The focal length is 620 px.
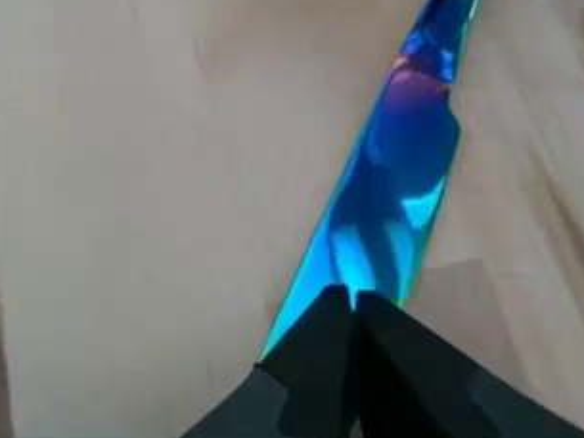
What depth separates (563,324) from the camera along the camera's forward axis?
4.42 inches

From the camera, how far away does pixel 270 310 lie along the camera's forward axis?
0.105m

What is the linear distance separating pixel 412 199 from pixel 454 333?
0.025 metres

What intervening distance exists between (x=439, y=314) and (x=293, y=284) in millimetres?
26

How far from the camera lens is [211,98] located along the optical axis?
11.9cm

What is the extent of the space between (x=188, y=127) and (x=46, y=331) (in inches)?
1.71

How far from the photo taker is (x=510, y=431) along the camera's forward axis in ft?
0.202

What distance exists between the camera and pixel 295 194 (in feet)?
0.373

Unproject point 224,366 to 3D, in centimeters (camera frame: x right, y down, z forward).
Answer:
(-1.1, 2.4, 10.1)

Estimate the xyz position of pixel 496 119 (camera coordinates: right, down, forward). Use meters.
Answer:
(0.042, -0.020, 0.127)

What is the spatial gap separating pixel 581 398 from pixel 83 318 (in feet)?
0.279

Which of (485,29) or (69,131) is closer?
(69,131)

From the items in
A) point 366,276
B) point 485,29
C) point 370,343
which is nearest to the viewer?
point 370,343

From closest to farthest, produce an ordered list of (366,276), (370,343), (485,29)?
1. (370,343)
2. (366,276)
3. (485,29)

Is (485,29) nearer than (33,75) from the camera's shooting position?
No

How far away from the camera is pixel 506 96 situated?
130 mm

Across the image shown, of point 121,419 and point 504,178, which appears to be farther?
point 504,178

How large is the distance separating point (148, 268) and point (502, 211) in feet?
0.219

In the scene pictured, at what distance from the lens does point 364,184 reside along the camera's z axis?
0.376 feet

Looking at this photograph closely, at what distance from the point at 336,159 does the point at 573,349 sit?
55 mm

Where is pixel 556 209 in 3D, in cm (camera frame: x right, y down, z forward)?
(5.1, -0.2, 12.1)

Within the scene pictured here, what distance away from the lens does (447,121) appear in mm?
124

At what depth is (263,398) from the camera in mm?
67
